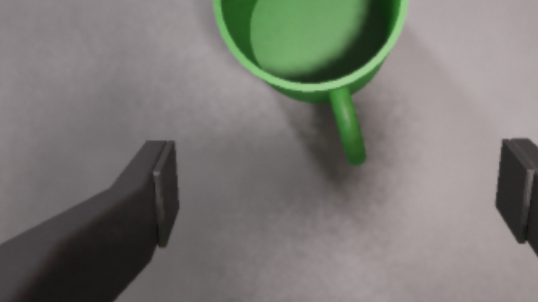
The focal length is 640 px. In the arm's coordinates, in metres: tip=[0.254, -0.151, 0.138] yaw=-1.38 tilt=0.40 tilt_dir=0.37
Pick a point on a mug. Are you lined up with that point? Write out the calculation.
Mug: pixel (312, 4)
Spot straight below the gripper: (339, 151)
Error right in the image ≈ -0.015 m
Error up in the image ≈ 0.085 m
Image right, in the arm's axes = (cos(yaw), sin(yaw)) = (cos(-1.38), sin(-1.38)) = (0.190, -0.982)
Image up, in the arm's axes = (-sin(yaw), cos(yaw)) = (0.982, 0.190)
Move = error right × image right + error up × image up = -0.015 × (0.190, -0.982) + 0.085 × (0.982, 0.190) = (0.081, 0.031) m
Target = tip + move = (0.254, -0.151) + (0.081, 0.031) = (0.335, -0.120) m
Distance to move = √(0.081² + 0.031²) = 0.087 m
Lined up (within 0.02 m)? 0.087 ≥ 0.02, so no
